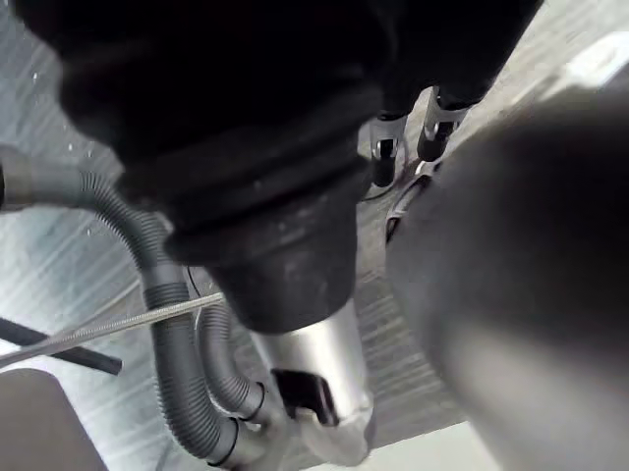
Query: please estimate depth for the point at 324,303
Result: About 6.1 centimeters from the camera.
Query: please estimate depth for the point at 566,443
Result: 8.3 centimeters or so.
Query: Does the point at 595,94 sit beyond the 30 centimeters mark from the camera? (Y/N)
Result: N.
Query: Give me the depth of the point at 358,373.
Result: 7.1 centimeters from the camera.
